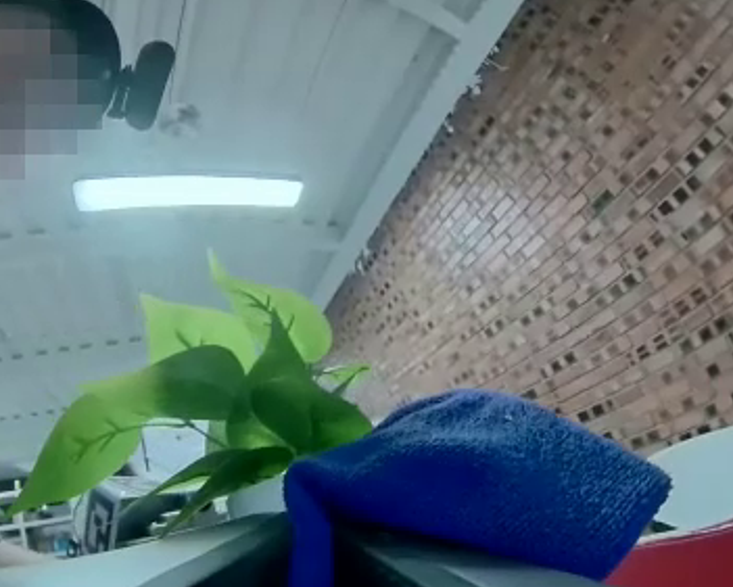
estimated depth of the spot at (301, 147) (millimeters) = 2156
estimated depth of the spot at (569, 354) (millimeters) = 1337
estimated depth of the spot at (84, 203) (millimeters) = 1276
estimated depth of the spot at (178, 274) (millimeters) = 2521
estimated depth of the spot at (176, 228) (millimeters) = 2177
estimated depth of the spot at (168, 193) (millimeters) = 1525
